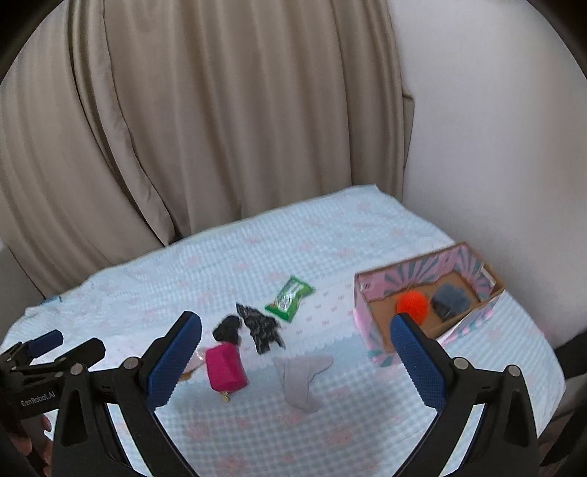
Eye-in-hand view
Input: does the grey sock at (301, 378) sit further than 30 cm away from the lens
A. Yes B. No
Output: A
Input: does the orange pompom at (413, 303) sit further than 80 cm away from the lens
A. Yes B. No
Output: B
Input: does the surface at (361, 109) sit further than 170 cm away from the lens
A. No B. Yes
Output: A
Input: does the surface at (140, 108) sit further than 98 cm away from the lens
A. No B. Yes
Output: A
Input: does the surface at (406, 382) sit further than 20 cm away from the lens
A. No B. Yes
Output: B
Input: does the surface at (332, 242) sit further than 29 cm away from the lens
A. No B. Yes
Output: B
